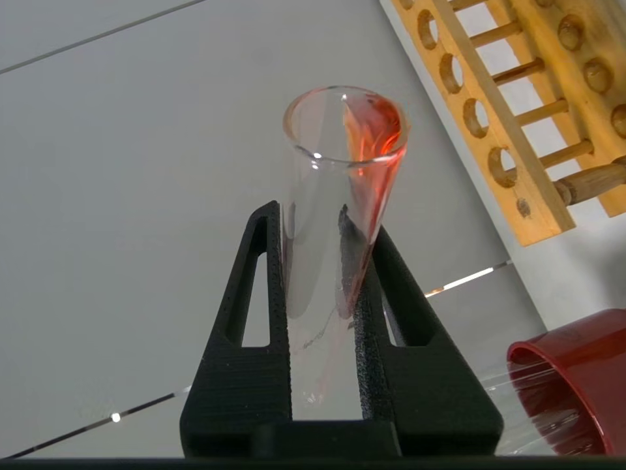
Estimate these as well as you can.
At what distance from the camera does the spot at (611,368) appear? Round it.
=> About 24 cm
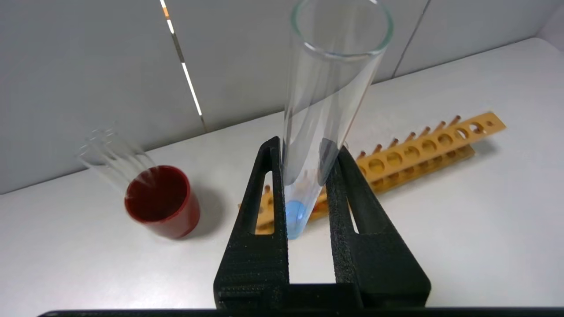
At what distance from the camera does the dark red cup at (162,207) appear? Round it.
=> About 43 cm
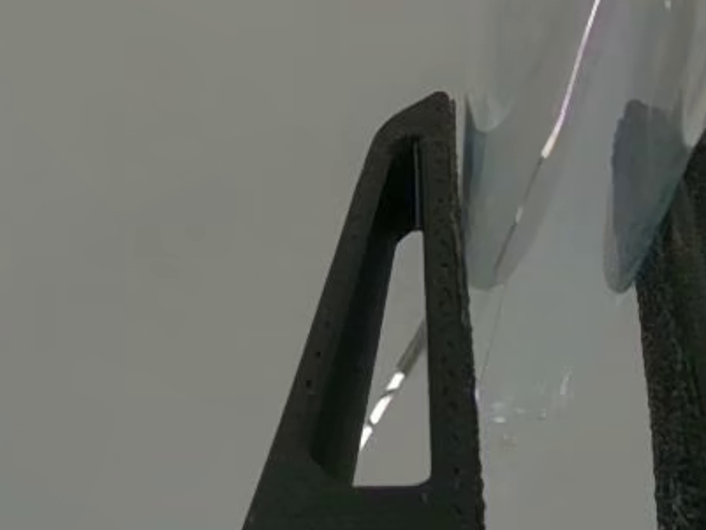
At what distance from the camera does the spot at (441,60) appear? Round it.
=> About 41 cm
